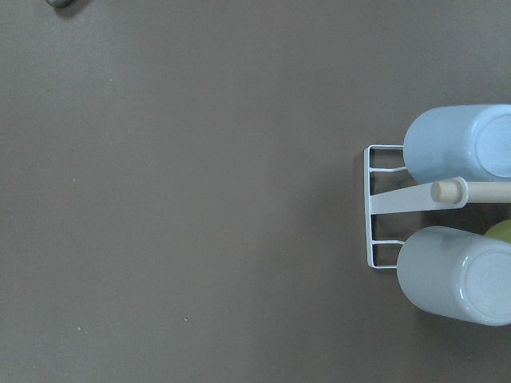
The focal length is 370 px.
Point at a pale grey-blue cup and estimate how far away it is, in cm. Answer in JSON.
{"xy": [455, 275], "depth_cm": 25.7}
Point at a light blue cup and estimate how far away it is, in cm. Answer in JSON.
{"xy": [459, 144], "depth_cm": 26.8}
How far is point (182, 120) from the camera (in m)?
0.406
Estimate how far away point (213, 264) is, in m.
0.393
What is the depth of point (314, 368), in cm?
38.7
